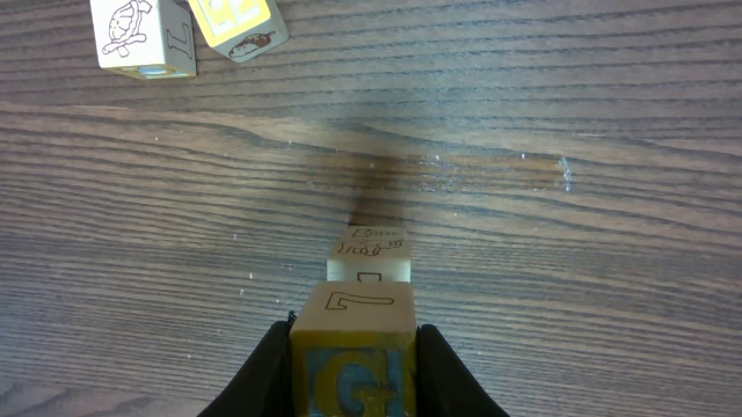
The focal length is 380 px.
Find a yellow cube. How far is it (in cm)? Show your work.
Position in the image: (354, 330)
Edges: (292, 349), (414, 349)
Apparent size = 414 - 292 = 122 px
Real size: about 2.6 cm
Depth = focal length * real size / apparent size = 380 * 2.6 / 122 = 8.1 cm
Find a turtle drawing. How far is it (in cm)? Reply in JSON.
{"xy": [124, 35], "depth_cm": 16.0}
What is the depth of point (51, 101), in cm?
19.6
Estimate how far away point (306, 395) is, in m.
0.08
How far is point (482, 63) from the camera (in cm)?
18.0
